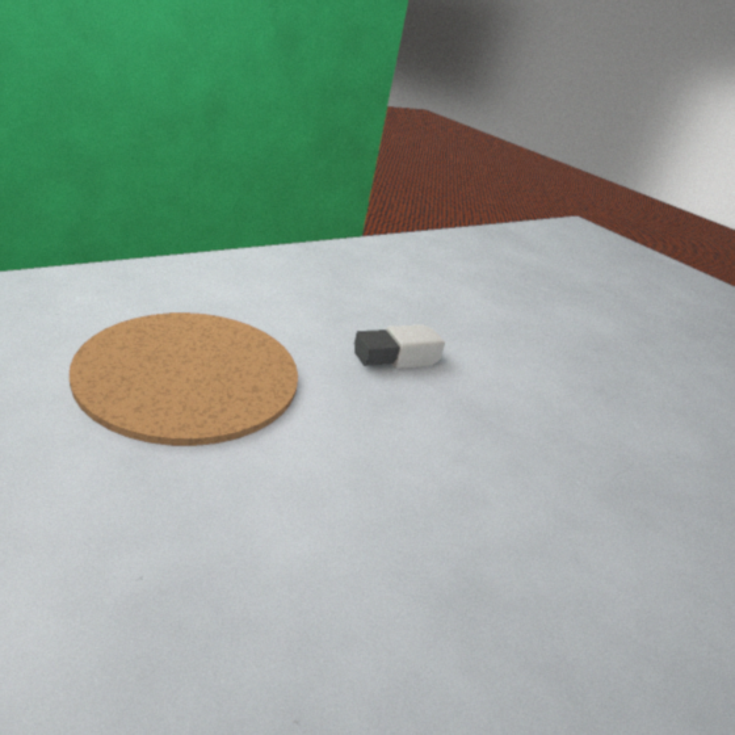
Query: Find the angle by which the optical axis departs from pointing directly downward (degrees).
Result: 57
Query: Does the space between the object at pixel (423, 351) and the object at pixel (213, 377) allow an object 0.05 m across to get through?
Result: no
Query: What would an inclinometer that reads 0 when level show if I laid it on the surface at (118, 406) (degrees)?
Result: 0
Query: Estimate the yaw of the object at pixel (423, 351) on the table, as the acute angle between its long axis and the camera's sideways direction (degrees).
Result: 24
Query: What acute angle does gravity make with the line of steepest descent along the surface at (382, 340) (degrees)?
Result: 90
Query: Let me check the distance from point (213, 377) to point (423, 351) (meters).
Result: 0.11
